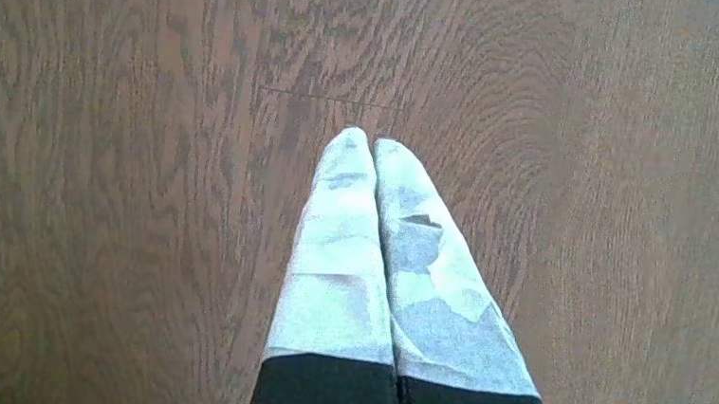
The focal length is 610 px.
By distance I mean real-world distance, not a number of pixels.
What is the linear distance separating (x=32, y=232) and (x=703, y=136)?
61.3cm

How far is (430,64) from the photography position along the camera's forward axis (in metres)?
0.535

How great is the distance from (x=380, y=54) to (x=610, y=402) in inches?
16.20

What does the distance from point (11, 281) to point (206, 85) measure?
249 mm

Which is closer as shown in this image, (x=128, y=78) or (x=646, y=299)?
(x=128, y=78)

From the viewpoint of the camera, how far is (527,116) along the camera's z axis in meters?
0.555

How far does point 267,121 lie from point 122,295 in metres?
0.205

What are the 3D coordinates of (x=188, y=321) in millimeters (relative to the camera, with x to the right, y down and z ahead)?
(-159, 110, 554)

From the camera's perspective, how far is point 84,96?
505 millimetres

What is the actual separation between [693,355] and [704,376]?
1.04 inches

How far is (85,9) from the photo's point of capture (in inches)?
19.38

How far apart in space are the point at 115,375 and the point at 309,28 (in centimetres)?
36.2

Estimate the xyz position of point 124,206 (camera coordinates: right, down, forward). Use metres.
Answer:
(-0.209, 0.004, 0.527)

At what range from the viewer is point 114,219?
0.528 metres

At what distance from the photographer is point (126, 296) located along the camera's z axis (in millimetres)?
542

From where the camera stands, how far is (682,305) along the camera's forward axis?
61.4 cm

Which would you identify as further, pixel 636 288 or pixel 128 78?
pixel 636 288

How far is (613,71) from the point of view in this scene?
55.5cm

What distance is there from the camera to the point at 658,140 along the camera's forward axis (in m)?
0.575

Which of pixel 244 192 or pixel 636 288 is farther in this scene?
pixel 636 288

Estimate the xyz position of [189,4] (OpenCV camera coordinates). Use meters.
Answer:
(-0.145, -0.167, 0.501)
